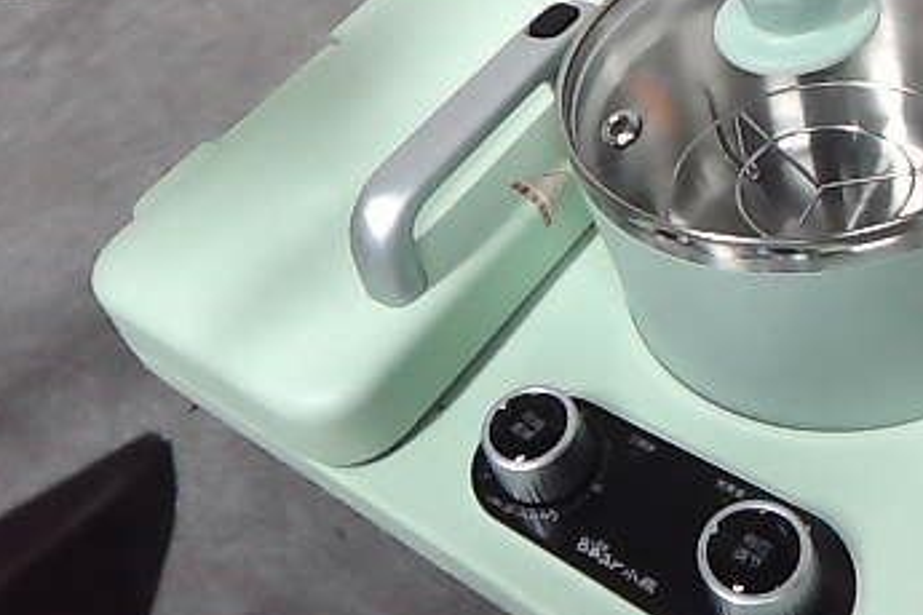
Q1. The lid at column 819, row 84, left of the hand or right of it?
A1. right

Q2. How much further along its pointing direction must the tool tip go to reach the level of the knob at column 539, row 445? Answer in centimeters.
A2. 22.1cm

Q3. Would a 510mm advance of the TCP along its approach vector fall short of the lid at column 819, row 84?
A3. no

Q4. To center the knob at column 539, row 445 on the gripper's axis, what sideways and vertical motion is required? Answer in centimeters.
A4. 0.9cm to the left, 14.4cm down

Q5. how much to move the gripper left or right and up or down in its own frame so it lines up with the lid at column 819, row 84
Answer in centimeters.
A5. 7.7cm to the right, 3.3cm down

